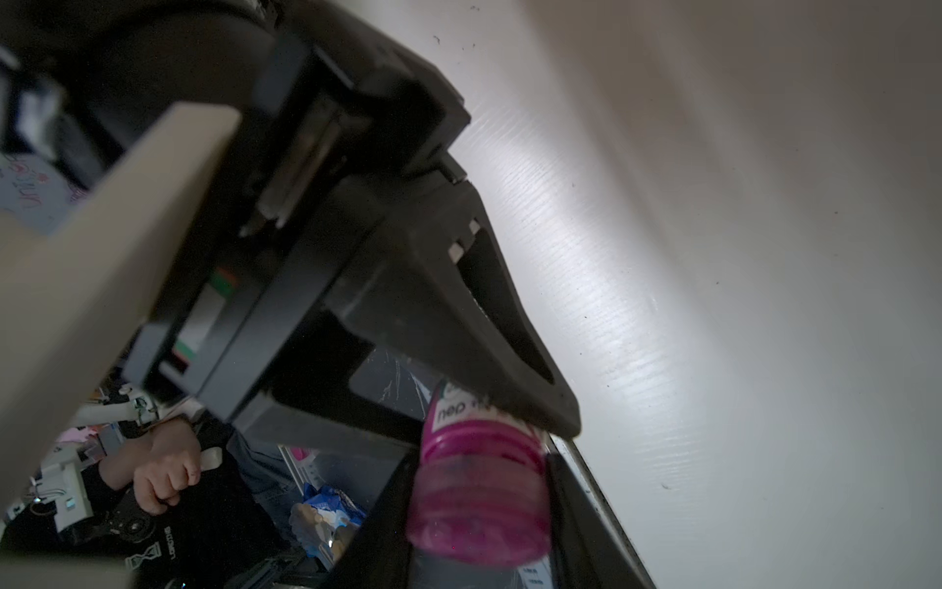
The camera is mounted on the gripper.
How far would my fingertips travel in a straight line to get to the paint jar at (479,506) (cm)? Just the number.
2.0
